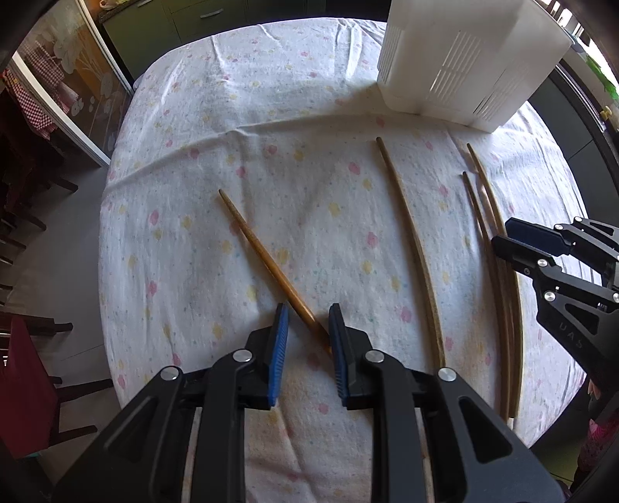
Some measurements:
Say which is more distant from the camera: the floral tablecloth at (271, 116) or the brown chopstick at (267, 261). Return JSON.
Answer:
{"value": "floral tablecloth"}
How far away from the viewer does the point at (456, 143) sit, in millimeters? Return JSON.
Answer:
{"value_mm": 161}
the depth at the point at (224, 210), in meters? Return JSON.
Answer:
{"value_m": 0.143}
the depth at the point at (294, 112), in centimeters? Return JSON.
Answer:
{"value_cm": 16.3}
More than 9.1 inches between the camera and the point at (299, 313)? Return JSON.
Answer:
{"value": false}
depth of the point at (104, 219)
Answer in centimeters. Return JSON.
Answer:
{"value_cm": 14.2}
